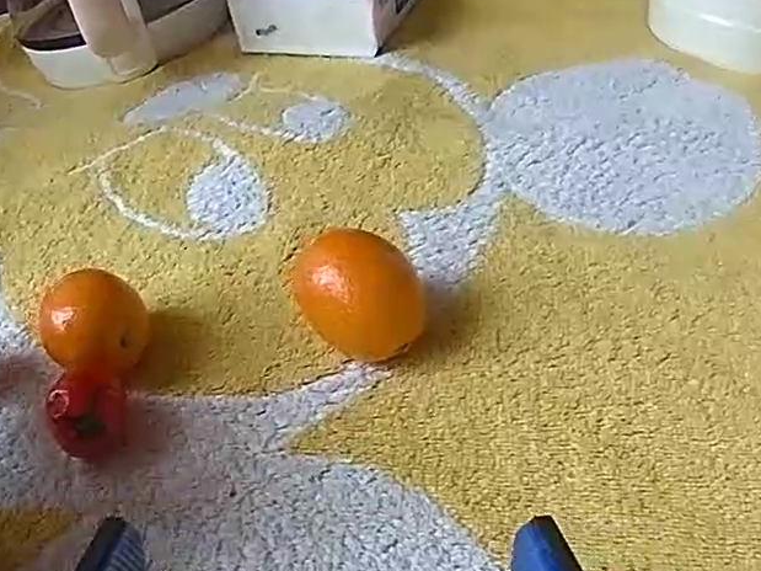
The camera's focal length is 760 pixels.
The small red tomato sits 22 centimeters from the camera.
